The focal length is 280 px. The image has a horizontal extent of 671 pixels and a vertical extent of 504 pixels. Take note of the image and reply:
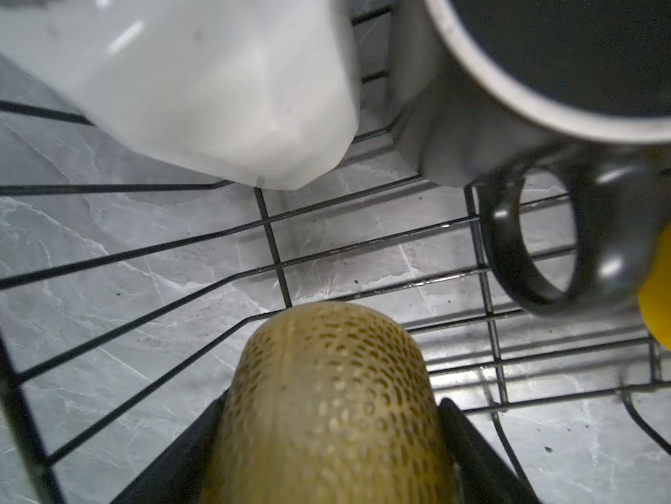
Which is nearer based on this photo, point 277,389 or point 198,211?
point 277,389

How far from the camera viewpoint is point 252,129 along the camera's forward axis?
76mm

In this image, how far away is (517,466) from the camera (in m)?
0.184

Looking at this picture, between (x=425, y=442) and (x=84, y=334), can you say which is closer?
(x=425, y=442)

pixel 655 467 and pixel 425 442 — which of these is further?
pixel 655 467

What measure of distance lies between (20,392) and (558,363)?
0.249 meters

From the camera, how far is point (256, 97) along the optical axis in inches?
2.69

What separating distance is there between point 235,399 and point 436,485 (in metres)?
0.054

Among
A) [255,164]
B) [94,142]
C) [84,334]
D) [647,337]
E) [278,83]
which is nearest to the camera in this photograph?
[278,83]

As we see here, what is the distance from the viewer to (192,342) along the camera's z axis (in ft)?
0.666

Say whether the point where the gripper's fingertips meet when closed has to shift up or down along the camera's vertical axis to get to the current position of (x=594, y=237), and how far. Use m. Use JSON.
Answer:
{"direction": "up", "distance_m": 0.055}

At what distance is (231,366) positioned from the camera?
0.202 m

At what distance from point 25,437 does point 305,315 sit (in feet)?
0.291

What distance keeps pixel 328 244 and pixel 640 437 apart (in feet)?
0.731

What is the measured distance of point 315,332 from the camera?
79mm

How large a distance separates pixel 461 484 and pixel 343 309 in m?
0.056

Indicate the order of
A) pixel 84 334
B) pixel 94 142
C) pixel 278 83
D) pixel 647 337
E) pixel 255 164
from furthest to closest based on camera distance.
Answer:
pixel 84 334 → pixel 94 142 → pixel 647 337 → pixel 255 164 → pixel 278 83

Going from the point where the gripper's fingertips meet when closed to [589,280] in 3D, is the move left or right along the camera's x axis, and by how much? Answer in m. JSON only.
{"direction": "right", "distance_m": 0.059}

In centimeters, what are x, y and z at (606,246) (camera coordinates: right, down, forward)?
(5.9, -0.1, 6.1)

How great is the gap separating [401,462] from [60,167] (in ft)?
0.875

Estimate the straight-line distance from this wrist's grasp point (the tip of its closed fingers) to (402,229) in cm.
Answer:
10.9

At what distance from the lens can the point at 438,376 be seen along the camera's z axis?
0.183m

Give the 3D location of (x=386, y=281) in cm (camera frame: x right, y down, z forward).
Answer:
(3.1, 1.8, 17.7)

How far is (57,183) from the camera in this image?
0.199m

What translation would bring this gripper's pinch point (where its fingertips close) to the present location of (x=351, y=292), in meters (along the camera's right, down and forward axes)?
(0.011, -0.027, 0.087)

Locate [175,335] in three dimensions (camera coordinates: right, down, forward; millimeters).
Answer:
(-117, 57, 204)

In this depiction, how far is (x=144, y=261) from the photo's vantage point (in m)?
0.199
